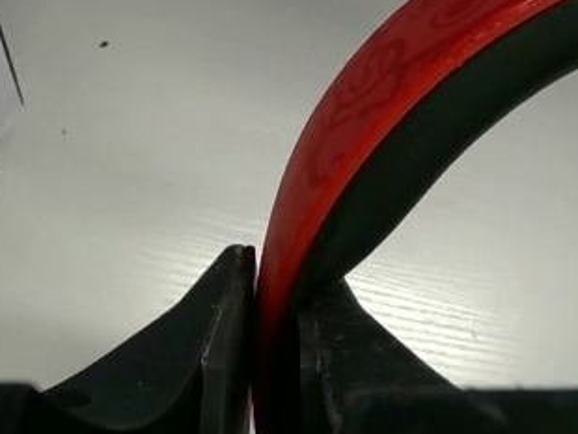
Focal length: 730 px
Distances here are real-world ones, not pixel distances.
Measure the straight-line distance from the point at (x=461, y=271) to the point at (x=448, y=81). Tell me briefly. -> ~35.7 cm
Is the point at (x=213, y=282) further back in the scene than the point at (x=448, y=81)? -> Yes
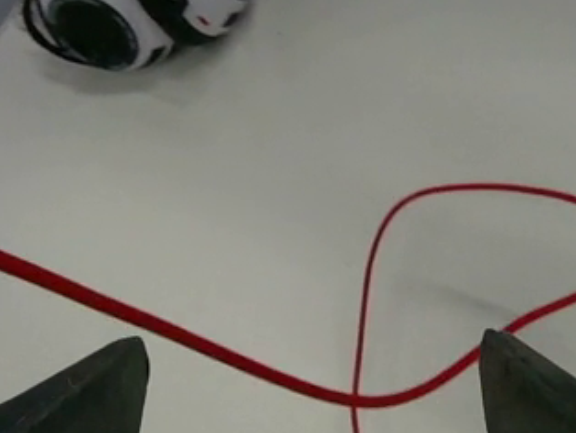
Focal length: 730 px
Measure the straight-line distance from the point at (x=186, y=52) to the point at (x=342, y=399). Tell me briefly. -> ~30.6 cm
Is the point at (x=186, y=52) further back in the scene than the point at (x=314, y=189)? -> Yes
